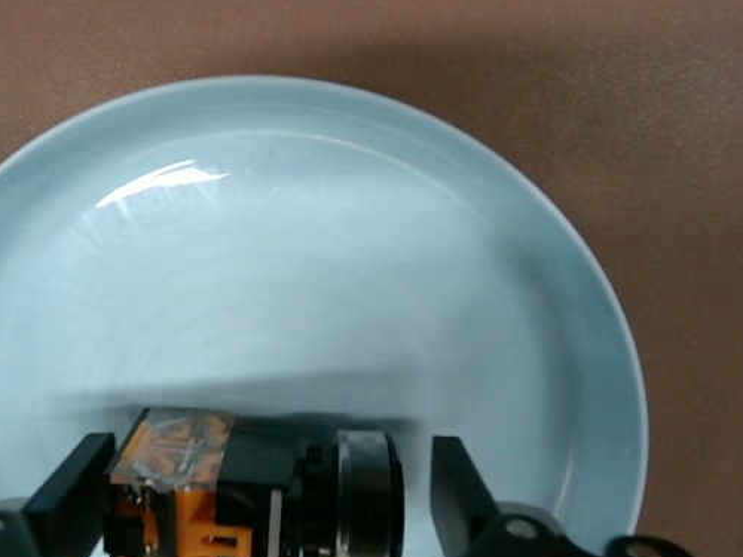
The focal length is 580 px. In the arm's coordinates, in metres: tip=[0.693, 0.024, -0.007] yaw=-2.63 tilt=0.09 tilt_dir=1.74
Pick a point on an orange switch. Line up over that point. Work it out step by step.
Orange switch: pixel (193, 535)
Where the gripper would land: (273, 470)
Offset right in the image ≈ -0.013 m
Offset up in the image ≈ 0.009 m (as if seen from straight overhead; perspective puts the point's pixel below the landing spot)
Image right, in the arm's axes = (cos(yaw), sin(yaw)) = (cos(-2.63), sin(-2.63)) = (-0.872, -0.490)
Image up, in the arm's axes = (-sin(yaw), cos(yaw)) = (0.490, -0.872)
Move = offset right * image right + offset up * image up = -0.013 * (-0.872, -0.490) + 0.009 * (0.490, -0.872) = (0.016, -0.001) m
Target = tip + move = (0.693, 0.024) + (0.016, -0.001) = (0.709, 0.023) m
Distance to move = sqrt(0.016^2 + (-0.001)^2) = 0.016 m
Already lined up (within 0.02 m)? 0.016 < 0.02, so yes
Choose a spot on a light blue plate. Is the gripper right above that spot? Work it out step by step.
Light blue plate: pixel (275, 232)
Where the gripper would land: (273, 470)
Offset right in the image ≈ 0.004 m
Offset up in the image ≈ 0.071 m
Image right, in the arm's axes = (cos(yaw), sin(yaw)) = (cos(-2.63), sin(-2.63)) = (-0.872, -0.490)
Image up, in the arm's axes = (-sin(yaw), cos(yaw)) = (0.490, -0.872)
Move = offset right * image right + offset up * image up = 0.004 * (-0.872, -0.490) + 0.071 * (0.490, -0.872) = (0.031, -0.064) m
Target = tip + move = (0.693, 0.024) + (0.031, -0.064) = (0.724, -0.040) m
Distance to move = sqrt(0.031^2 + (-0.064)^2) = 0.071 m
Lined up (within 0.02 m)? 0.071 >= 0.02, so no
